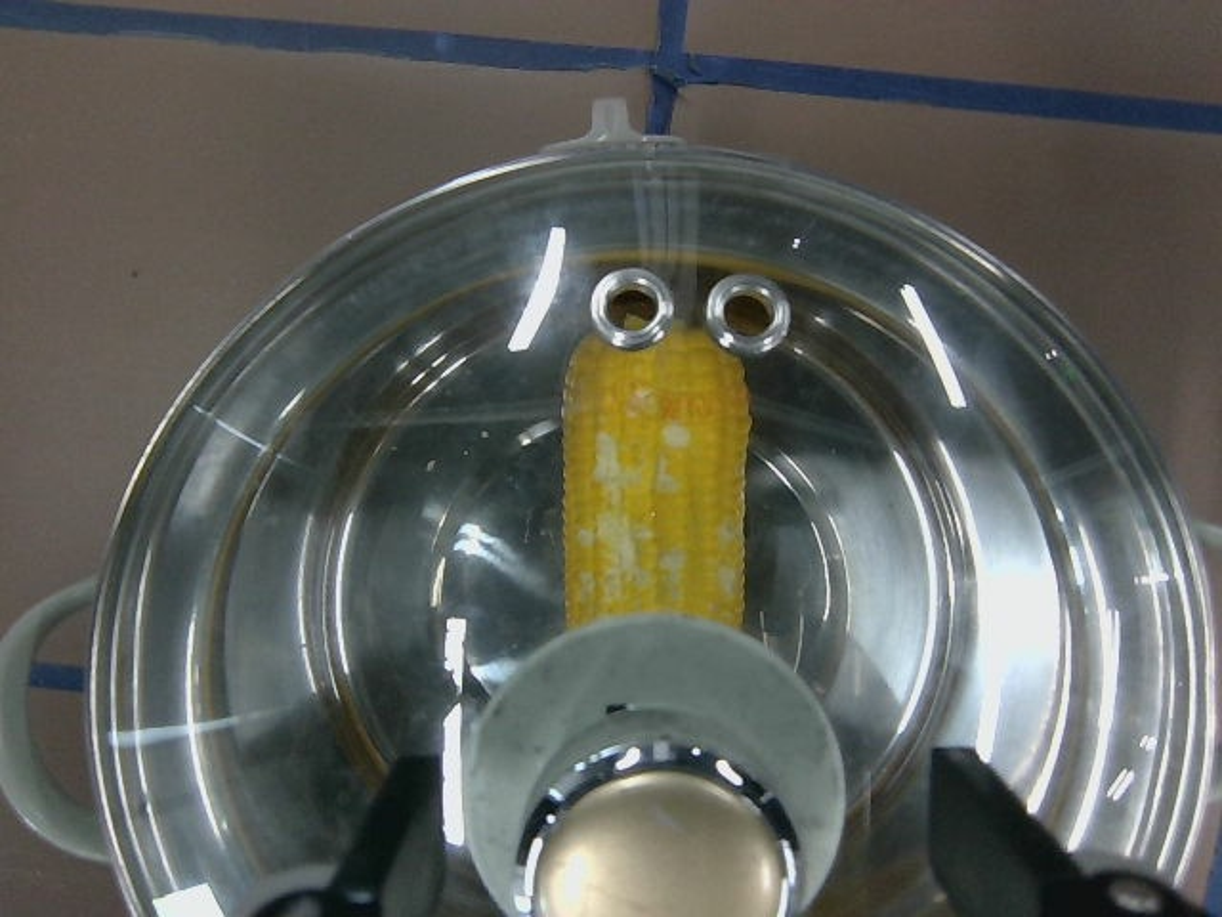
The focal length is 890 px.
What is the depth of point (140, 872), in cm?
19.4
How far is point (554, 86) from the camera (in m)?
0.31
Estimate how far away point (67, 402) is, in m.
0.32
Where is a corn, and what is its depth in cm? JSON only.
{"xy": [655, 419], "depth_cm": 22.3}
